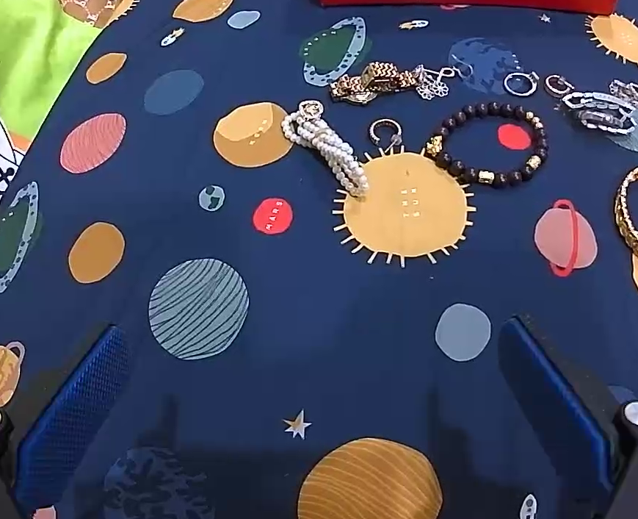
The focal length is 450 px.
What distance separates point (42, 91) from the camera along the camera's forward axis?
322 millimetres

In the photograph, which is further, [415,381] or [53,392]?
[415,381]

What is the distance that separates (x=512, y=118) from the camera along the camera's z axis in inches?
9.21

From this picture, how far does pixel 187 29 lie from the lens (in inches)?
11.74

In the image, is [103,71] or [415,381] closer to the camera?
[415,381]

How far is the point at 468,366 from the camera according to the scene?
17.7 cm

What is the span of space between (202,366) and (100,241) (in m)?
0.091

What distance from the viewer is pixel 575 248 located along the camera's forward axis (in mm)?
195

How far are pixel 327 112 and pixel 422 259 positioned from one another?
0.104 meters

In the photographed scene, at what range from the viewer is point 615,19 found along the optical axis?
0.267 metres

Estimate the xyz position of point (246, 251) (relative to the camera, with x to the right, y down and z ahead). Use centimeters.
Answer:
(-3.4, -0.4, 21.1)

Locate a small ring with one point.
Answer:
(385, 131)

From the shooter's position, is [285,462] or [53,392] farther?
[285,462]

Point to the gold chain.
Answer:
[371, 81]

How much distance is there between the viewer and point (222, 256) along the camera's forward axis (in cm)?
21.0

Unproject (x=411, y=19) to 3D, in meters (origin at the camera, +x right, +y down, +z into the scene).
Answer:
(0.066, -0.165, 0.279)

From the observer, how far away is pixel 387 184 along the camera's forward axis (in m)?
0.220

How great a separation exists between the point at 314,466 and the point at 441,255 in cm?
10.7

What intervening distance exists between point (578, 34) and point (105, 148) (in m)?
0.337
